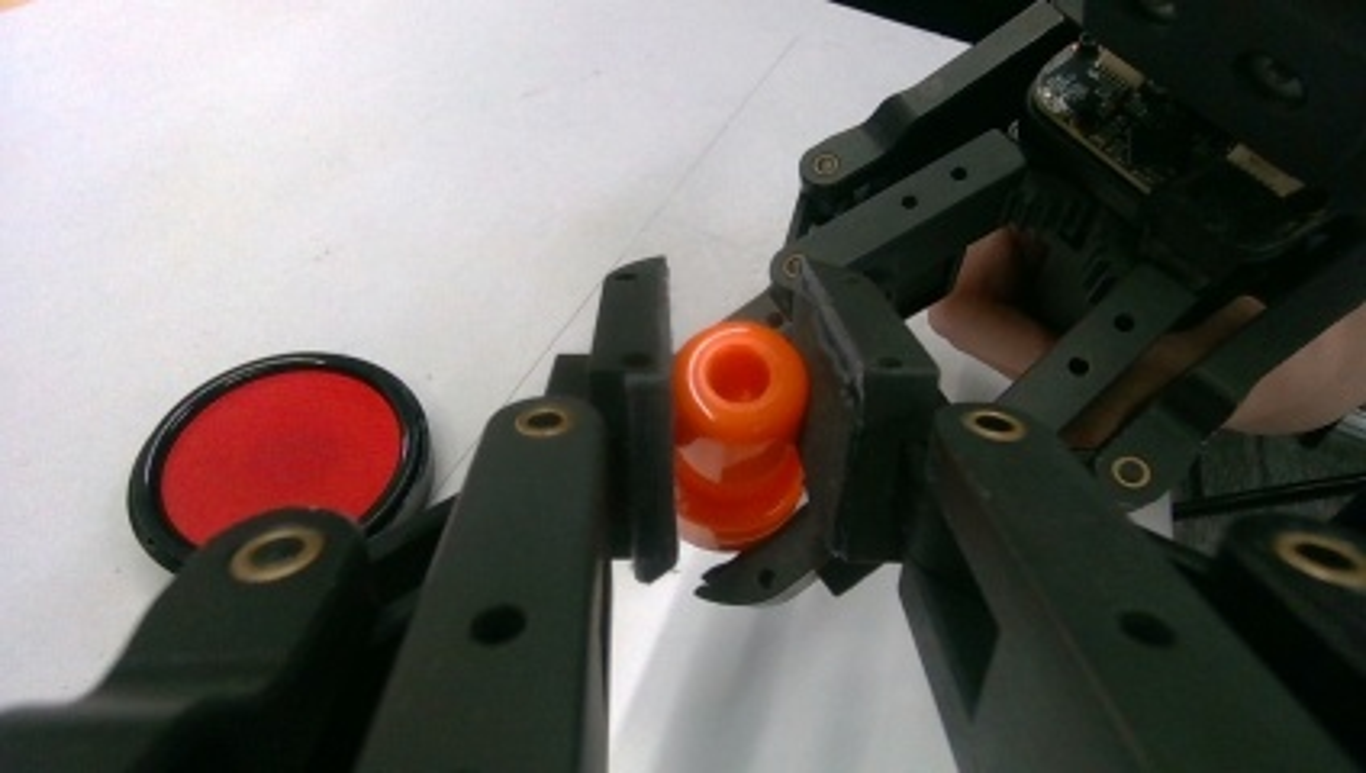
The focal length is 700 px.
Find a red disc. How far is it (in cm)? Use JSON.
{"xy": [291, 442], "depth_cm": 17.8}
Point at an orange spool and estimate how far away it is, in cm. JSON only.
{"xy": [742, 388], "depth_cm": 10.4}
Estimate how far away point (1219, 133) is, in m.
0.112
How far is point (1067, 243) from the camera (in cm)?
13.4
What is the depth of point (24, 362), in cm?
19.5
